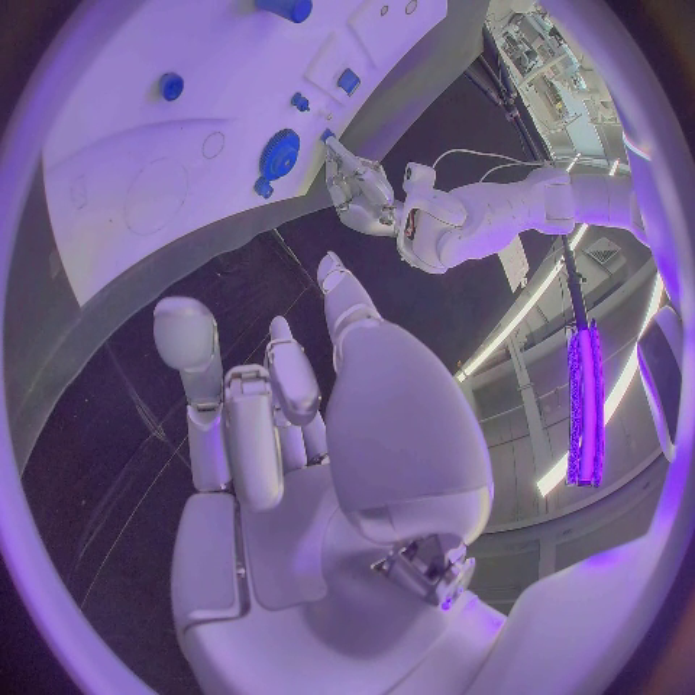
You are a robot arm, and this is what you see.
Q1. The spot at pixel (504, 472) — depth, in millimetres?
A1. 1943

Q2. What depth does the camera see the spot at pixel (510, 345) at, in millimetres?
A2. 2128

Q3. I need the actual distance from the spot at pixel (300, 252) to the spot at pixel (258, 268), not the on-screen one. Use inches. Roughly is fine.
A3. 10

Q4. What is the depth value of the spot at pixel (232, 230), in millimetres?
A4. 253

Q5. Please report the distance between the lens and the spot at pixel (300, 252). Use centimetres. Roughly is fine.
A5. 98

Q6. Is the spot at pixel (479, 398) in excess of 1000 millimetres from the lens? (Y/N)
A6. Y

